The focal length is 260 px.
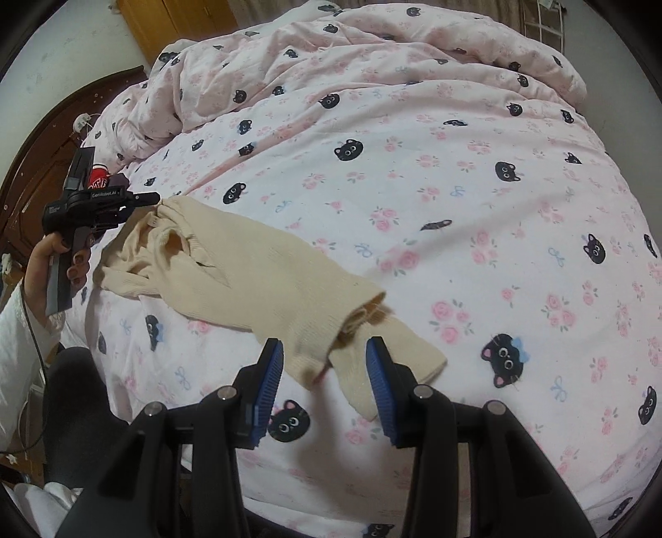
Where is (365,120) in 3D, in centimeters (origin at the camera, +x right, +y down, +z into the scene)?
(5.5, -21.3, 29.2)

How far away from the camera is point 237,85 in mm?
372

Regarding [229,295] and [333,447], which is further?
[229,295]

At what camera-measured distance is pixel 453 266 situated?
0.166m

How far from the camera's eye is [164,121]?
1.508 feet

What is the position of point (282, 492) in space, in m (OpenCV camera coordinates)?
(-0.033, 0.164, 0.143)

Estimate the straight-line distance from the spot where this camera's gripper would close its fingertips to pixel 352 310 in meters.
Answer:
0.030

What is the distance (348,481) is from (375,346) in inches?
4.37

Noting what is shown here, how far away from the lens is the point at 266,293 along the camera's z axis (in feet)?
0.601

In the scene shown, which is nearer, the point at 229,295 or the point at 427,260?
the point at 427,260

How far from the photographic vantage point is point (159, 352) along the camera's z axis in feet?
0.608

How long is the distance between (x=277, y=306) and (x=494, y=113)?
15.98 inches

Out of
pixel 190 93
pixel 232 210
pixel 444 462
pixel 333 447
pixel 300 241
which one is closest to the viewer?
pixel 444 462

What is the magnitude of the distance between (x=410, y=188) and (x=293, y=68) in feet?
1.195

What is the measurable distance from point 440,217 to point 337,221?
9.0cm

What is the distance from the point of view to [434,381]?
0.135 metres

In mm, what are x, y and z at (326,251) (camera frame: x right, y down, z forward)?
(1, -22, 203)

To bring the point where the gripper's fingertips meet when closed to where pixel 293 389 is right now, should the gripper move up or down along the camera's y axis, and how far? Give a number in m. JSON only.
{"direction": "down", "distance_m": 0.038}

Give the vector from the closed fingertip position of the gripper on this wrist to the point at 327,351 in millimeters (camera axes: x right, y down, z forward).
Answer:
(1, 8, 23)

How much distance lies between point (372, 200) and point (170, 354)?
229mm

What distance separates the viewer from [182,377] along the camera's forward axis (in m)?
0.177

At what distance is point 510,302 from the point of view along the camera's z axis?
5.56 inches

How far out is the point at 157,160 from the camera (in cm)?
49.9

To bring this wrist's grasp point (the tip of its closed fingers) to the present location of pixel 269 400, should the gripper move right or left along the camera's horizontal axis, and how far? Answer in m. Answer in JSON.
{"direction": "left", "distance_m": 0.022}

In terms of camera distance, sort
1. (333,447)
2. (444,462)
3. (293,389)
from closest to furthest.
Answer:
(444,462), (333,447), (293,389)

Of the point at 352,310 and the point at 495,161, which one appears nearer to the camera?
the point at 352,310
